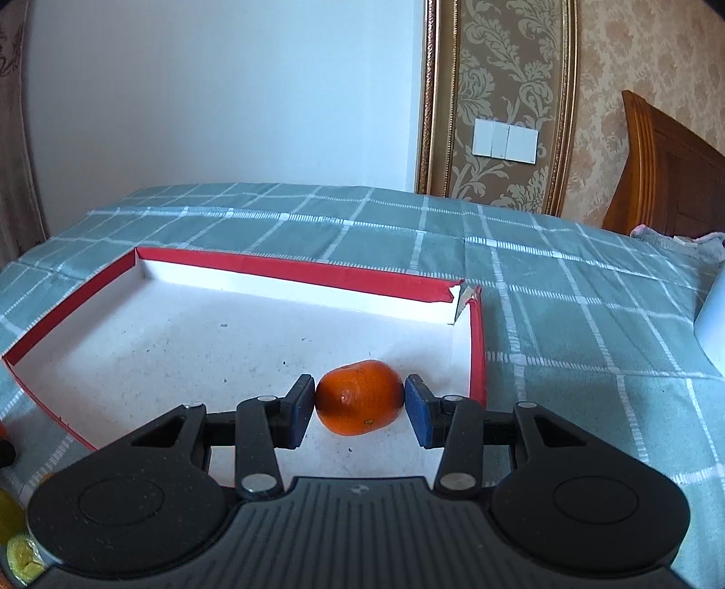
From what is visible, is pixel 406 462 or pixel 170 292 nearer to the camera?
pixel 406 462

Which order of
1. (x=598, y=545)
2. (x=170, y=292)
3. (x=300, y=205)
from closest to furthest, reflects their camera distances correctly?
1. (x=598, y=545)
2. (x=170, y=292)
3. (x=300, y=205)

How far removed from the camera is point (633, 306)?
0.932 feet

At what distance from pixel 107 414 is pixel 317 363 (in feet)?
0.481

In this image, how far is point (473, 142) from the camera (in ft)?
2.254

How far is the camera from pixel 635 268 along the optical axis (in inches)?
14.26

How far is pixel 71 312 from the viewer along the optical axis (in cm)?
21.6

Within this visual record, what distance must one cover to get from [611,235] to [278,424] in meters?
0.621

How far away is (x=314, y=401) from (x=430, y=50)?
737mm

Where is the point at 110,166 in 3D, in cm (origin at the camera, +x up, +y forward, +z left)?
(39.4, 73.1, 71.9)

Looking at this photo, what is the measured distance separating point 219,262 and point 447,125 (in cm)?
61.2

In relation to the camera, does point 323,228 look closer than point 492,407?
No

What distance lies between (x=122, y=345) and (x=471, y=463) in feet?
0.845

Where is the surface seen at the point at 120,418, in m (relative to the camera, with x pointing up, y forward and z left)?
(-0.072, 0.163, 0.147)

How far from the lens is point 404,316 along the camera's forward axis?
0.252m

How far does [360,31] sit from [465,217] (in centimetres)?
55.3

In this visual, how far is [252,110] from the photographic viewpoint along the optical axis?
704 mm

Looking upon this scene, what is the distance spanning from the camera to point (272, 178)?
803mm

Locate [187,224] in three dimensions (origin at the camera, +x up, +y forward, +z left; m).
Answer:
(0.110, 0.428, 0.242)

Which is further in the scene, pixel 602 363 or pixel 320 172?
pixel 320 172

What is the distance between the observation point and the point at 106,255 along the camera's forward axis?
354mm

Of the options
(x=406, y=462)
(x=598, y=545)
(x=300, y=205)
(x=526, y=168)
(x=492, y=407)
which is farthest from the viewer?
(x=526, y=168)

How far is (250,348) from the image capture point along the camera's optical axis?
22.4 cm
